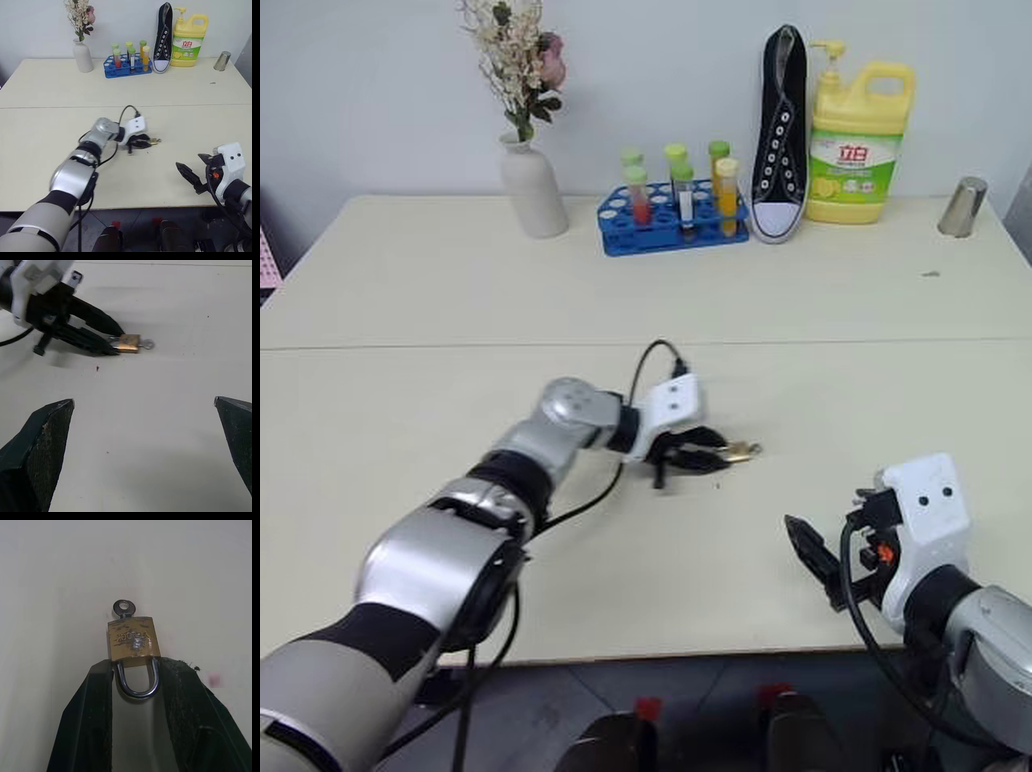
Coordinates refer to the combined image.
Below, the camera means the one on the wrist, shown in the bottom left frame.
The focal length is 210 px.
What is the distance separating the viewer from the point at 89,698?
68 millimetres

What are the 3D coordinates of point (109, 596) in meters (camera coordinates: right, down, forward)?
(-0.010, -0.029, 0.123)

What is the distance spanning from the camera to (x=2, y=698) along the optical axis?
9.5cm

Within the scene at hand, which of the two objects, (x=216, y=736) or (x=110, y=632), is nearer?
(x=216, y=736)

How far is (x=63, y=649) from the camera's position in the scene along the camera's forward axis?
0.11 meters

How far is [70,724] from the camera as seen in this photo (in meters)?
0.06

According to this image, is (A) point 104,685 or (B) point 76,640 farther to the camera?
(B) point 76,640

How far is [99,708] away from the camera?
0.07m

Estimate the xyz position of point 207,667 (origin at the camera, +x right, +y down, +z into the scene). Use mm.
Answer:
(41, 11, 105)

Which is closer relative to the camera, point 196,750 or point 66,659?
point 196,750

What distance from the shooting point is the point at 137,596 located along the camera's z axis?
0.404 feet

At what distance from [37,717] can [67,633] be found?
0.04 metres

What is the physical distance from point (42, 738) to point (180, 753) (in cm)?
5.7

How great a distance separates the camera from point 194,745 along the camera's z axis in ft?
0.20

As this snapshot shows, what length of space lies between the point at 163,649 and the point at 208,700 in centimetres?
4.8

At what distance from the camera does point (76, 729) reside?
0.06m

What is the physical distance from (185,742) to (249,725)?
1.68 inches
